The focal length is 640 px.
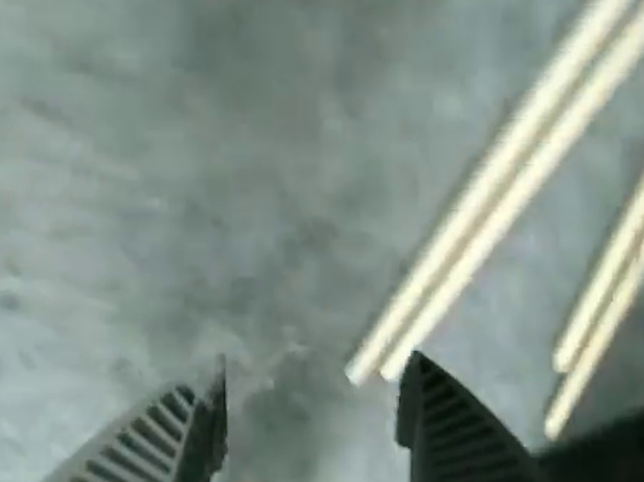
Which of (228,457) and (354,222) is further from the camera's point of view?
(228,457)

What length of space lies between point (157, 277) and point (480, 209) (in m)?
0.097

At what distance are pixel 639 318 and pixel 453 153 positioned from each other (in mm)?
88

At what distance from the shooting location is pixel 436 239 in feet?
0.631

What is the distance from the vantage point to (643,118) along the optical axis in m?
0.181

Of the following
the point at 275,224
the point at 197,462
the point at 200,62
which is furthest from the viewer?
the point at 275,224

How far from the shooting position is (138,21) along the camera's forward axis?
6.30 inches

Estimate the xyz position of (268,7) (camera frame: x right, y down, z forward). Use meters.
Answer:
(-0.013, -0.057, 0.161)

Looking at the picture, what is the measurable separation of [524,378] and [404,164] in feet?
0.300

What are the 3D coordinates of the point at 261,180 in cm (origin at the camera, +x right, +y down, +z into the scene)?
(-1.7, -1.7, 18.0)

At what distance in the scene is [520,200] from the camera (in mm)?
189

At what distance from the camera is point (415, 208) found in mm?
187

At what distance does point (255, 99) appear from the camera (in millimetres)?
170

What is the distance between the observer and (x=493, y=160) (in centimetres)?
18.2

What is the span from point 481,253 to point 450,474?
10.9 centimetres

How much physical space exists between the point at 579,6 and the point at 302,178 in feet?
0.264

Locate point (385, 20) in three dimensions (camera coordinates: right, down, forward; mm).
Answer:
(16, -55, 164)

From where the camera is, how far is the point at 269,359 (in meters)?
0.208

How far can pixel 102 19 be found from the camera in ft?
0.522

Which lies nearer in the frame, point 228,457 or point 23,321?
point 23,321

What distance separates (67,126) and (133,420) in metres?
0.097

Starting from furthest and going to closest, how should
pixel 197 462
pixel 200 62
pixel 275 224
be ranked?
pixel 275 224 > pixel 200 62 > pixel 197 462
